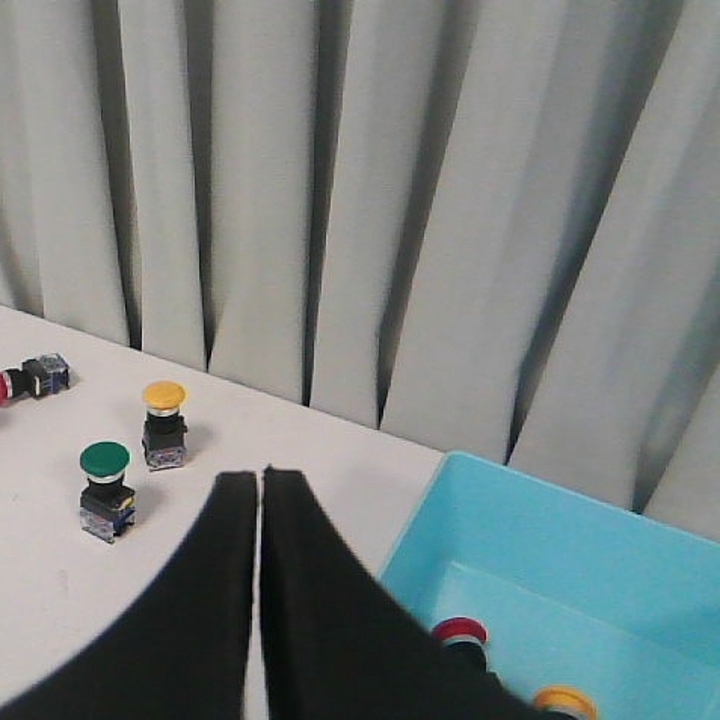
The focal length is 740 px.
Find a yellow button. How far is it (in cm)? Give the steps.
Position in the image: (165, 396)
Opposite edges: (144, 395), (184, 395)
Size in the image = 184 − 144 = 40 px
True size ≈ 3.6 cm
Depth = focal length × true size / size in the image = 740 × 3.6 / 40 = 66.6 cm
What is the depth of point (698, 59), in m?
0.467
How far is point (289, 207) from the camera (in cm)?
67.4
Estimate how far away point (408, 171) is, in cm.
61.3
